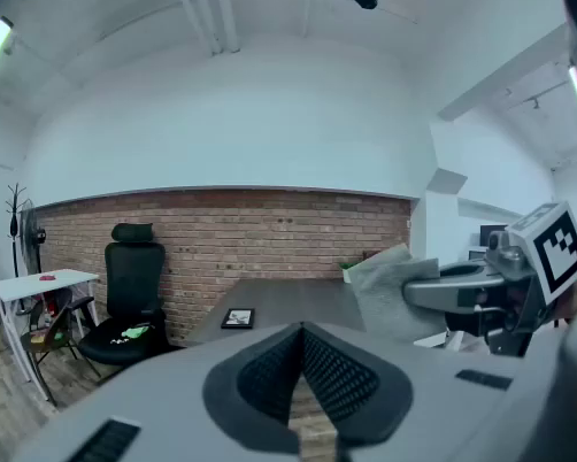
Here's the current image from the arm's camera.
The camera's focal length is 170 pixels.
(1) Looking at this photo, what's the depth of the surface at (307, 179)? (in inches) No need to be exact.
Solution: Approx. 45 in.
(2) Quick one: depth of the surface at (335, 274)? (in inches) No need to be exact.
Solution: Approx. 50 in.
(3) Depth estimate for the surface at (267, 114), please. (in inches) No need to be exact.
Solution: Approx. 45 in.
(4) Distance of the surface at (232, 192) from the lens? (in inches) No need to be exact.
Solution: Approx. 50 in.
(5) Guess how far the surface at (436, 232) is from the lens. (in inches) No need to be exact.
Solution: Approx. 43 in.
